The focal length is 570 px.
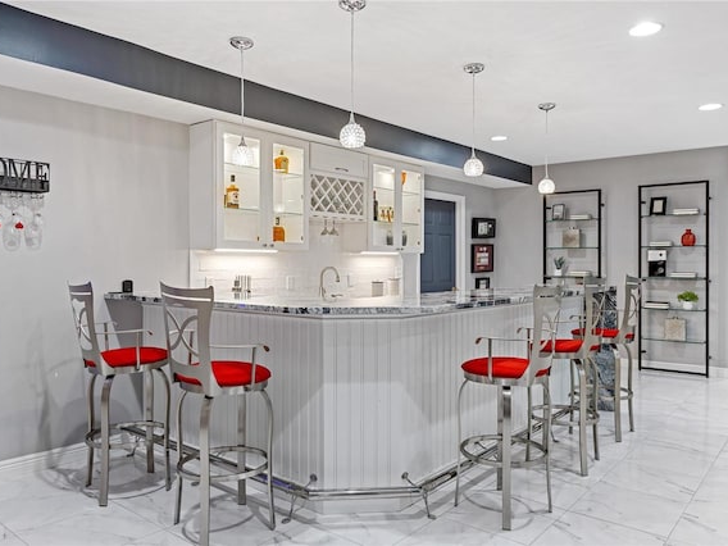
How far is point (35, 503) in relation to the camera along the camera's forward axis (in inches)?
121

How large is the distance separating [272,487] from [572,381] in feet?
7.96

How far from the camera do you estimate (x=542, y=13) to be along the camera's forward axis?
3.03m

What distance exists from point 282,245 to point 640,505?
3.14m

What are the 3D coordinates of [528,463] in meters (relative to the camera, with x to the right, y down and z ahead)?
(0.83, 0.96, 2.84)

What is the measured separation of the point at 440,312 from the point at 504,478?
0.87 metres

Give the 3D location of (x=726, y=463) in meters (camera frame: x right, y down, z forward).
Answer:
(2.33, 1.22, 3.62)

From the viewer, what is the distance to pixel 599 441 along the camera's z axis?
4071 millimetres

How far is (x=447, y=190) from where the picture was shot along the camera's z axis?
280 inches

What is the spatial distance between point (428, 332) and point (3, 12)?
2780 millimetres

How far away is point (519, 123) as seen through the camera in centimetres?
531

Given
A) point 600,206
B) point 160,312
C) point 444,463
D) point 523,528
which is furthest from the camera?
point 600,206

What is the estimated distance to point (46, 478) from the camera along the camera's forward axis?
344cm

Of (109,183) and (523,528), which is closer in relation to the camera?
(523,528)

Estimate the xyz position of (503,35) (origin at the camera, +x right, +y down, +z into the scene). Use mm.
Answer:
(815, -1392, 3309)

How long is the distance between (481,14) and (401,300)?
161 cm

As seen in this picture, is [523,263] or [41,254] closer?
[41,254]

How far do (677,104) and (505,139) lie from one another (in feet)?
5.56

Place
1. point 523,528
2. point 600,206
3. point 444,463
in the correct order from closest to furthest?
point 523,528, point 444,463, point 600,206

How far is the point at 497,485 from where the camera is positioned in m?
3.24

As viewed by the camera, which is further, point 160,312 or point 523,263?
point 523,263

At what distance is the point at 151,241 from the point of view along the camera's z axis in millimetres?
4182

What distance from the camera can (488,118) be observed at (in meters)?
5.14
